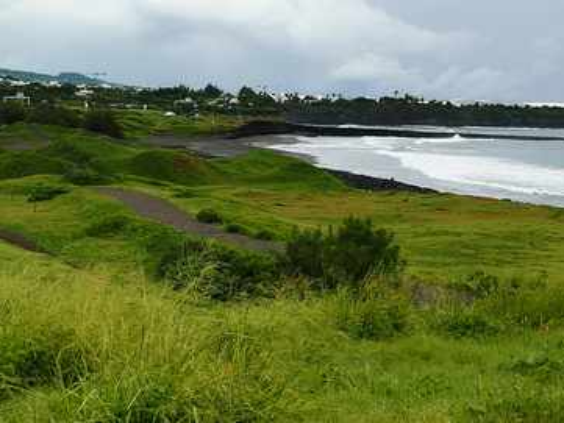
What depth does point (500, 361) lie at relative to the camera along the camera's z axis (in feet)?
35.3

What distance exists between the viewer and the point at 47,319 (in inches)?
337

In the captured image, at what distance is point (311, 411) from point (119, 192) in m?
34.5

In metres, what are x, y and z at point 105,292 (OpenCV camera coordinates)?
(-1.84, 0.85, 9.81)

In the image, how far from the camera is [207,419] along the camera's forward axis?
257 inches

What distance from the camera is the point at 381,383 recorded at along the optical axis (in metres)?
9.32

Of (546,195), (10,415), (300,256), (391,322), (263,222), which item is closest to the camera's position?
(10,415)

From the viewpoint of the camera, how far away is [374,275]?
16.9 meters

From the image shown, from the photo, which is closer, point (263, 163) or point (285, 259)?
point (285, 259)

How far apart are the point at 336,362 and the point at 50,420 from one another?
4.49 metres

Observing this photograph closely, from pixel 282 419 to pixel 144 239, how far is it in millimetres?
20117

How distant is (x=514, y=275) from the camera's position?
2632 cm

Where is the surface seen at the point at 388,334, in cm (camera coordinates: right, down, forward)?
(127, 152, 1210)

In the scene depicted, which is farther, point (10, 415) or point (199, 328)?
point (199, 328)

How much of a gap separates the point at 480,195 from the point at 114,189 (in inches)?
1292

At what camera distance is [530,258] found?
114 ft

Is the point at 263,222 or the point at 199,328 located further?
the point at 263,222

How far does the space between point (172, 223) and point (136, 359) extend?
2597 centimetres

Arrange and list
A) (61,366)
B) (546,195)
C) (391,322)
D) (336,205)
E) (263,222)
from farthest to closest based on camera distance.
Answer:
1. (546,195)
2. (336,205)
3. (263,222)
4. (391,322)
5. (61,366)

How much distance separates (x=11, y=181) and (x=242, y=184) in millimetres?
22462

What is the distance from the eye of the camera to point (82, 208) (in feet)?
110

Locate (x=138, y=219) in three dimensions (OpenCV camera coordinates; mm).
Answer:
(-4597, 252, 30320)

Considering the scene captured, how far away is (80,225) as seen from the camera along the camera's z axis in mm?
29979
